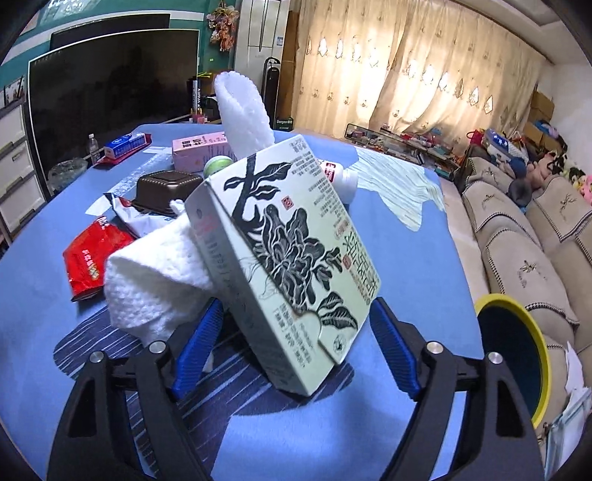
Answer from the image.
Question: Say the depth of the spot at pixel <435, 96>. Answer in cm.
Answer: Approximately 180.9 cm

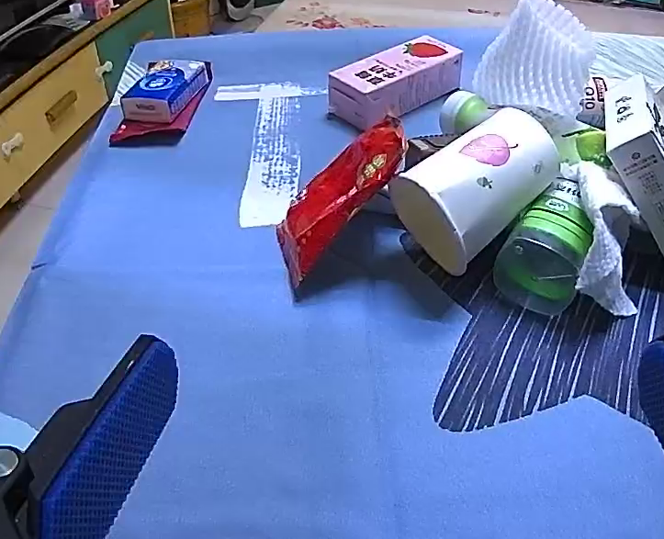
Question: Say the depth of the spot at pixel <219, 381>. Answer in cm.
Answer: Approximately 29.1 cm

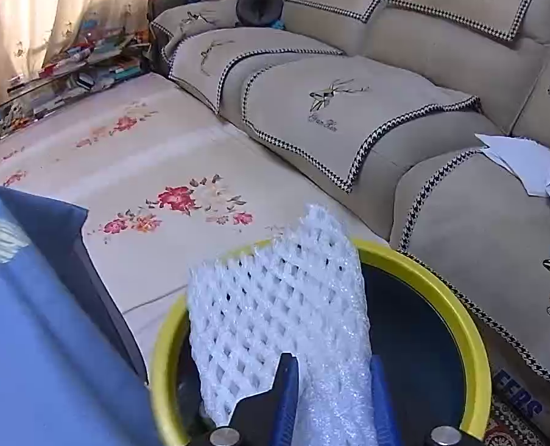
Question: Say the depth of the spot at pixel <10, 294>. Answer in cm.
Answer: Approximately 22.1 cm

